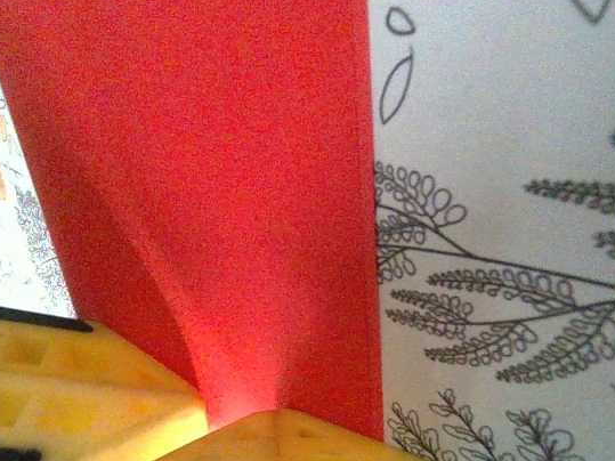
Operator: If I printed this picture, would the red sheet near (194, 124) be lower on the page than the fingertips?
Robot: no
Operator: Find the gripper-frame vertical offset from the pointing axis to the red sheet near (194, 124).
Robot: up: 60 millimeters
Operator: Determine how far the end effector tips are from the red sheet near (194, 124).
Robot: 63 millimeters
